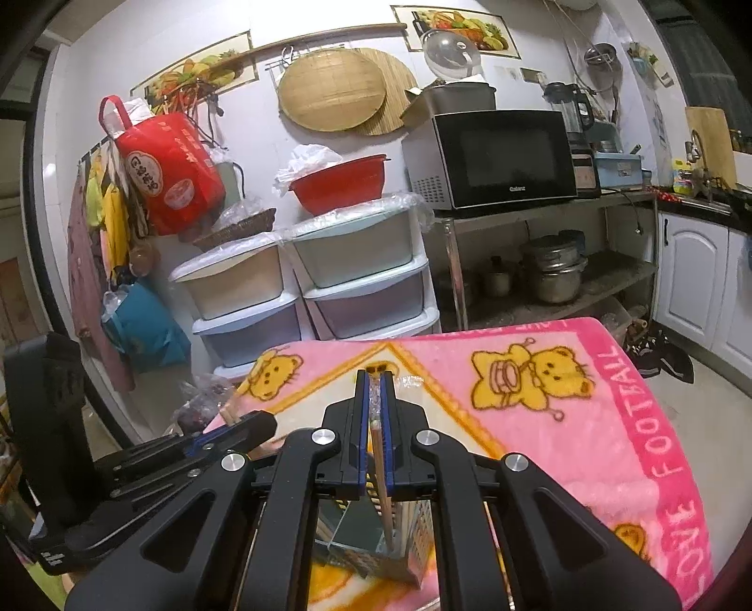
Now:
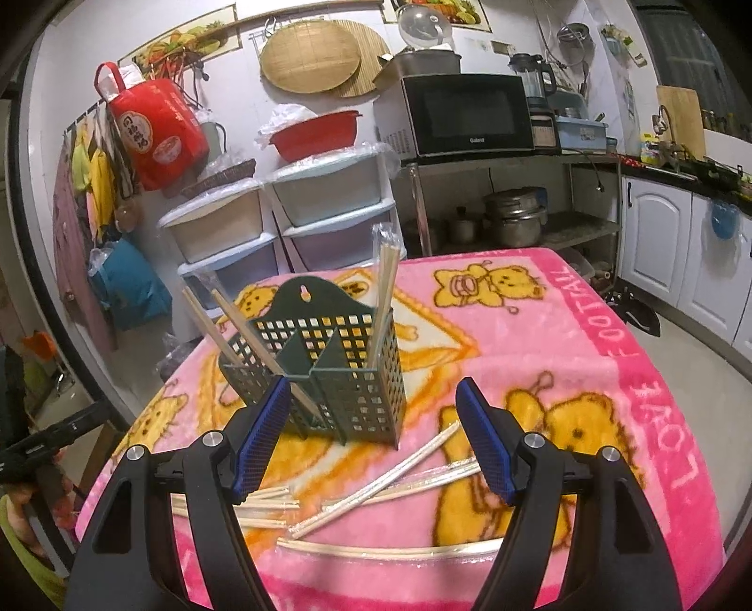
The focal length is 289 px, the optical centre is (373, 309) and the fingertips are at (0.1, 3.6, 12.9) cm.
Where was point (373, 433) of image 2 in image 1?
[395, 574]
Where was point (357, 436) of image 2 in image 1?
[378, 574]
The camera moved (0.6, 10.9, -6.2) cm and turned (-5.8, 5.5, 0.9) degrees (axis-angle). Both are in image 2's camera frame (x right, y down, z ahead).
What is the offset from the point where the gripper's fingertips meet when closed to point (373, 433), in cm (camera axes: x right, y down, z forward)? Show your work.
Match in image 1: (395, 574)
Lens distortion: too large to triangulate
Depth by eye ≈ 26.8 cm
Right of the camera ≈ 0.1 cm
Down from the camera ≈ 12.3 cm
From the fingertips = (right, down, depth) - fingertips = (0.1, 12.3, 26.8) - (0.1, 3.6, 12.9) = (0.0, 8.7, 13.9) cm
Would the fingertips close on that exact spot? no
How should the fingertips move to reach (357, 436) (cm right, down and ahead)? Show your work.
Match in image 1: (378, 574)
Lens distortion: too large to triangulate
Depth by eye ≈ 27.8 cm
Right of the camera ≈ -1.6 cm
Down from the camera ≈ 13.2 cm
From the fingertips = (right, down, depth) - fingertips = (-1.6, 13.2, 27.8) - (0.1, 3.6, 12.9) = (-1.7, 9.6, 14.9) cm
Would the fingertips close on that exact spot? no
